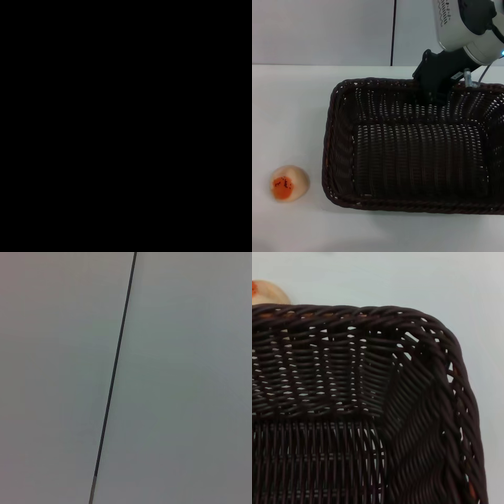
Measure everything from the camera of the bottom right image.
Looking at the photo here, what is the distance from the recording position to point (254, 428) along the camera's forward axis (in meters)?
0.326

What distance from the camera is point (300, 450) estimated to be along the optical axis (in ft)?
1.052

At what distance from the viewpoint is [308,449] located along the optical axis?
322 mm

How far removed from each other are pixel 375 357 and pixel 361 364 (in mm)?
15

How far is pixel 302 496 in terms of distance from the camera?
0.300 m

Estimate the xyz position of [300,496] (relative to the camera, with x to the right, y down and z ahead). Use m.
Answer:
(-0.063, 0.096, 0.301)

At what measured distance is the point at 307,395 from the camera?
0.313 metres

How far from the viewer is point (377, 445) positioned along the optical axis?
327 mm

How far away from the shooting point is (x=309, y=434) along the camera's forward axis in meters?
0.329

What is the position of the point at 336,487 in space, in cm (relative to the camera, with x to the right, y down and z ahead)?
(-3.5, 9.0, 30.9)

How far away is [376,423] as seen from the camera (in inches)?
13.04

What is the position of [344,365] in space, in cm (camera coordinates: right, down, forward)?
(-2.5, -0.9, 27.9)

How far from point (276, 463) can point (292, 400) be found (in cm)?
5.5

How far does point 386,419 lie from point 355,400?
31 millimetres

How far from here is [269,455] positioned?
315 mm

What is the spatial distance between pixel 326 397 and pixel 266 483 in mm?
86

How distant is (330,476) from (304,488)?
0.076ft

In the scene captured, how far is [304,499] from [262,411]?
0.084 metres
